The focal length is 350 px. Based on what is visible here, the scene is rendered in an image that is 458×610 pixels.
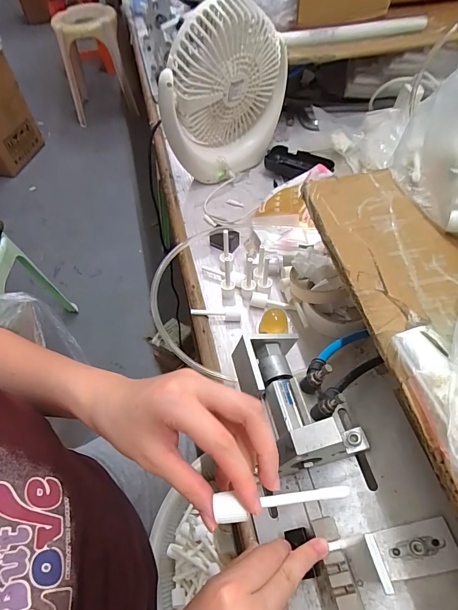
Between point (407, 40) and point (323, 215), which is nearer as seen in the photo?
point (323, 215)

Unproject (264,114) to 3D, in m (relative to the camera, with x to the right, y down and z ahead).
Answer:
(0.055, -0.296, 0.632)

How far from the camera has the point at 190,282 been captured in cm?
50.1

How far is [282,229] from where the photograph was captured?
0.54 metres

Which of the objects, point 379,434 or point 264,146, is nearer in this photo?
point 379,434

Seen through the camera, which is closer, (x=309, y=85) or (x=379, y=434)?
(x=379, y=434)

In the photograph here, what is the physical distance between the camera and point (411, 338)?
259mm

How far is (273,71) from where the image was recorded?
0.60 metres

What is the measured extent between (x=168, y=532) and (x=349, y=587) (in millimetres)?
324

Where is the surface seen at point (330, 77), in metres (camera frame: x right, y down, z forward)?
(0.206, -0.453, 0.824)

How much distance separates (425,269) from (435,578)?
245 millimetres

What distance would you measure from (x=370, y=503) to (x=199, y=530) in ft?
0.93

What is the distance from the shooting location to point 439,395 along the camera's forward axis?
0.23m

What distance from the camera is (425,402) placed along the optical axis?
0.23 m

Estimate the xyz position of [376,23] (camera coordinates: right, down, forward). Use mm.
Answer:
(234, -435, 656)

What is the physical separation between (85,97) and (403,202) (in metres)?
2.35

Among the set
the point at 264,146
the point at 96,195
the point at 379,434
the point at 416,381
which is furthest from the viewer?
the point at 96,195

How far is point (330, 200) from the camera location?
15.18 inches

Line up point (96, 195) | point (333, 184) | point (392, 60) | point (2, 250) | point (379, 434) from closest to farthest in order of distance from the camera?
point (379, 434), point (333, 184), point (392, 60), point (2, 250), point (96, 195)

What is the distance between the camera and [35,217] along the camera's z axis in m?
1.83

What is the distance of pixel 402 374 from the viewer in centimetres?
24.8

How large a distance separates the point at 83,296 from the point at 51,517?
1.38 metres

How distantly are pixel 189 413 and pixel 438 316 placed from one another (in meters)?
0.22
